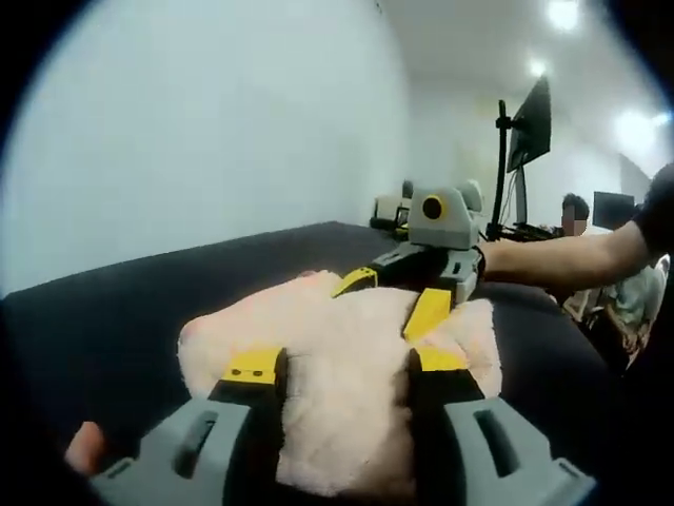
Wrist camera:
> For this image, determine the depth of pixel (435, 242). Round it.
I'd say 21 cm.
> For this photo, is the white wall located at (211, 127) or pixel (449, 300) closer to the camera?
Pixel (449, 300), by the look of it.
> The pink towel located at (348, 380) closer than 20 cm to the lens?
yes
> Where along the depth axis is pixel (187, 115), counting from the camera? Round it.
Close to 27 cm.
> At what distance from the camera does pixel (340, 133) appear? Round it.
78 cm.
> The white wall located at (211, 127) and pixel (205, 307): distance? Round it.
They're about 37 cm apart.
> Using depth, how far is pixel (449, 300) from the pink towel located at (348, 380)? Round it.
Just about 9 cm.
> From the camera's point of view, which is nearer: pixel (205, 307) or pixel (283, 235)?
pixel (205, 307)
